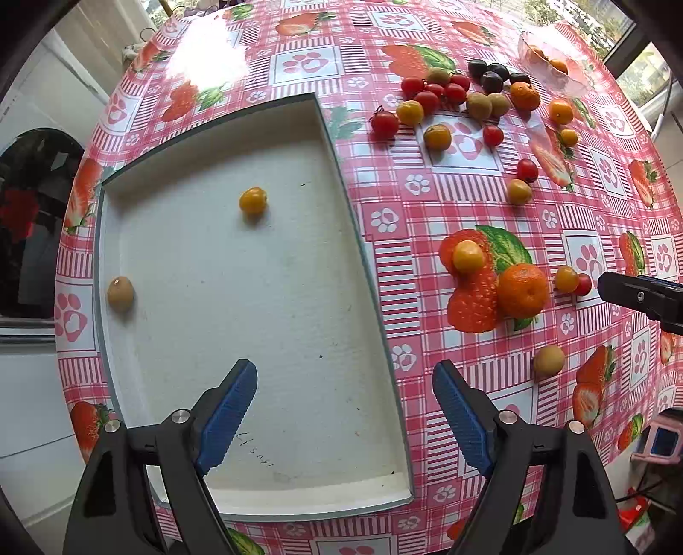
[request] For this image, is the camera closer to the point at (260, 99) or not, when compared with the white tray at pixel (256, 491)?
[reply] No.
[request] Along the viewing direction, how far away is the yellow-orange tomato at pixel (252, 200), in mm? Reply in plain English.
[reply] The camera sees the yellow-orange tomato at pixel (252, 200) at a depth of 165 millimeters.
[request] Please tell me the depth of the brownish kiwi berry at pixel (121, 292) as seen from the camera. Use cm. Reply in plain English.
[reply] The z-distance from the camera to the brownish kiwi berry at pixel (121, 292) is 15.6 centimeters.
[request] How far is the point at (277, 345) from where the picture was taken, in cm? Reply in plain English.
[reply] In this image, the depth of the point at (277, 345) is roughly 17.0 centimeters.
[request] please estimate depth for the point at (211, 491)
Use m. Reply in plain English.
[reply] The range from the camera to the point at (211, 491) is 0.157 meters.
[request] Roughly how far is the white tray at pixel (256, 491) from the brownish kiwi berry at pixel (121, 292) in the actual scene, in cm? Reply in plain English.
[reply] A straight line from the white tray at pixel (256, 491) to the brownish kiwi berry at pixel (121, 292) would be 19.3 centimeters long.
